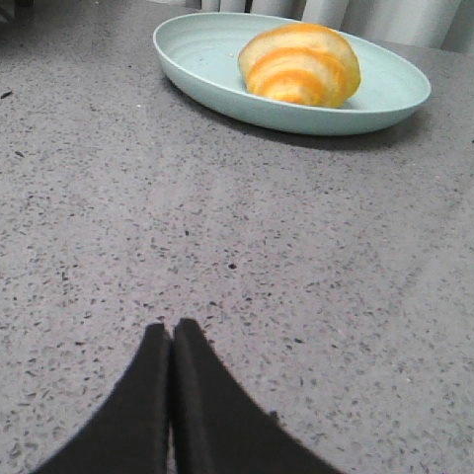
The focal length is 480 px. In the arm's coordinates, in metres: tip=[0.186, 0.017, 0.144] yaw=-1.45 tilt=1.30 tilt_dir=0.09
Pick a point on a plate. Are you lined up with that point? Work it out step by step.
Plate: at (199, 44)
Spot straight below the gripper: (162, 445)
Gap right in the picture ~ 0.030 m
Gap up in the picture ~ 0.337 m
Picture right, in the arm's axes = (cos(yaw), sin(yaw)) = (cos(-1.45), sin(-1.45)) = (0.121, -0.993)
Picture up, in the arm's axes = (-sin(yaw), cos(yaw)) = (0.993, 0.121)
Move = gap right * picture right + gap up * picture up = 0.030 * (0.121, -0.993) + 0.337 * (0.993, 0.121) = (0.338, 0.011) m
Target = tip + move = (0.186, 0.017) + (0.338, 0.011) = (0.524, 0.028) m
Distance to move = sqrt(0.338**2 + 0.011**2) = 0.338 m
Lined up (within 0.02 m)? 0.338 >= 0.02, so no
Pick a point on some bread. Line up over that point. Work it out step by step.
Bread: at (298, 63)
Spot straight below the gripper: (162, 445)
Gap right in the picture ~ 0.082 m
Gap up in the picture ~ 0.230 m
Picture right, in the arm's axes = (cos(yaw), sin(yaw)) = (cos(-1.45), sin(-1.45)) = (0.121, -0.993)
Picture up, in the arm's axes = (-sin(yaw), cos(yaw)) = (0.993, 0.121)
Move = gap right * picture right + gap up * picture up = 0.082 * (0.121, -0.993) + 0.230 * (0.993, 0.121) = (0.238, -0.054) m
Target = tip + move = (0.186, 0.017) + (0.238, -0.054) = (0.424, -0.037) m
Distance to move = sqrt(0.238**2 + (-0.054)**2) = 0.244 m
Lined up to begin with (within 0.02 m)? 0.244 >= 0.02, so no
